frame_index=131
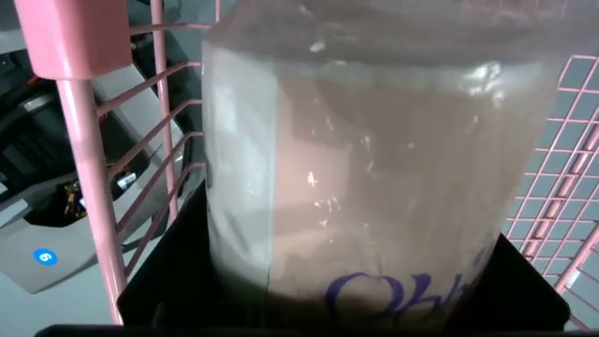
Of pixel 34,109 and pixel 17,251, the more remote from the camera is pixel 17,251.
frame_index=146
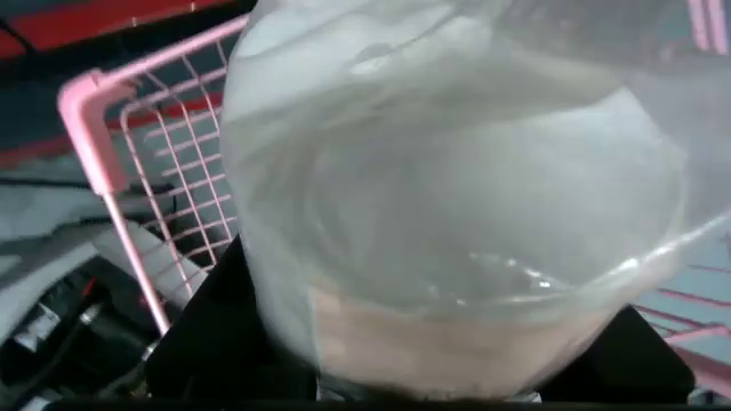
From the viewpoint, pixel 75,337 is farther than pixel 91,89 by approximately forty-nine centimetres.
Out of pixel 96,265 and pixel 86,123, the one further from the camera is pixel 96,265.
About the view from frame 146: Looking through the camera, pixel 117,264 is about seventy-four centimetres away.
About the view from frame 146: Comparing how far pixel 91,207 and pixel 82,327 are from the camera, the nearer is pixel 82,327.
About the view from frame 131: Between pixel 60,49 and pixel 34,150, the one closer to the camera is pixel 60,49.
